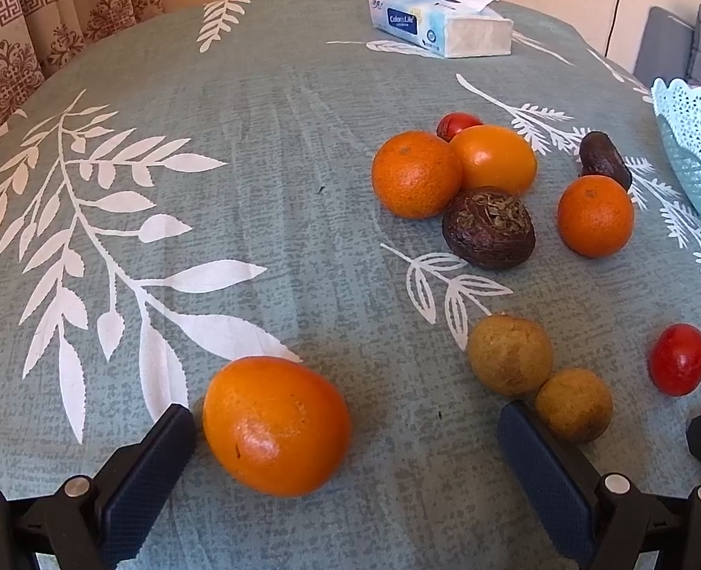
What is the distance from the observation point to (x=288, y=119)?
0.704 ft

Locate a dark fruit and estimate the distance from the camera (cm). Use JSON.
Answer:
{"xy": [488, 228], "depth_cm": 13.6}

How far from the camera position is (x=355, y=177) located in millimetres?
180

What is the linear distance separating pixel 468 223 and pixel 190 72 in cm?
28.3

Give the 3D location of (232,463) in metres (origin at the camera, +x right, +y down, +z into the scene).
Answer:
(-0.030, 0.045, 0.083)

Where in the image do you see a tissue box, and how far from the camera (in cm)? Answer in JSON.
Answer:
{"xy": [442, 22], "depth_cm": 25.6}

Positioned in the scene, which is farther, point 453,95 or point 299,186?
point 453,95

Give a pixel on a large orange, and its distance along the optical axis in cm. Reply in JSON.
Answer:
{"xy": [277, 424], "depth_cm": 8.2}

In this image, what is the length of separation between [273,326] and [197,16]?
1.515ft

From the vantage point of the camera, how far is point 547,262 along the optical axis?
0.15m

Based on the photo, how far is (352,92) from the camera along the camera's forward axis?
23.5 centimetres

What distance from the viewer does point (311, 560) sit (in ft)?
0.27

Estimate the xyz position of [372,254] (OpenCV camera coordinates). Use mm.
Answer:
(9, -12, 151)

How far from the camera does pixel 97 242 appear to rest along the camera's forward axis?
0.16 meters

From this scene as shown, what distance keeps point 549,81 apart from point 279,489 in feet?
1.20

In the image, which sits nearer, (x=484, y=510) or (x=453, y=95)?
(x=484, y=510)

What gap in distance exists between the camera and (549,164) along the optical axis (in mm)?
193

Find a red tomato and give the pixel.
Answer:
(678,358)

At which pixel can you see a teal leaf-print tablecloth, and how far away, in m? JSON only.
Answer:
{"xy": [258, 190], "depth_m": 0.175}

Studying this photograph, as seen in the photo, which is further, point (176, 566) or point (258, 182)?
point (258, 182)

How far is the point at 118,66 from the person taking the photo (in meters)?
0.31

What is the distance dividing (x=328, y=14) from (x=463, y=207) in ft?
1.16
